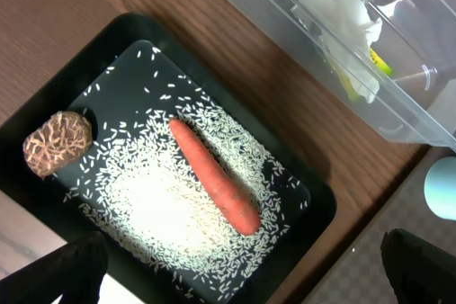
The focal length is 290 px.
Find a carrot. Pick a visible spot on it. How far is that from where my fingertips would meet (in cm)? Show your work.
Where the fingertips would meet: at (242, 246), depth ≈ 9.5 cm
Carrot: at (230, 199), depth ≈ 27.7 cm
Forward = object depth − fingertip depth = 27.7 − 9.5 = 18.2 cm
Right of the fingertips ≈ -1.3 cm
Down from the fingertips ≈ 2.0 cm
Total distance = √(forward² + right² + down²) = √(18.2² + (-1.3)² + 2.0²) = 18.4 cm
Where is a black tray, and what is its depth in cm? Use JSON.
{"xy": [37, 192], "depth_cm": 26.6}
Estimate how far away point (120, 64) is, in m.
0.286
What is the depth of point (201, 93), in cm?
30.0
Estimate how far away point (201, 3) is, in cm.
30.4
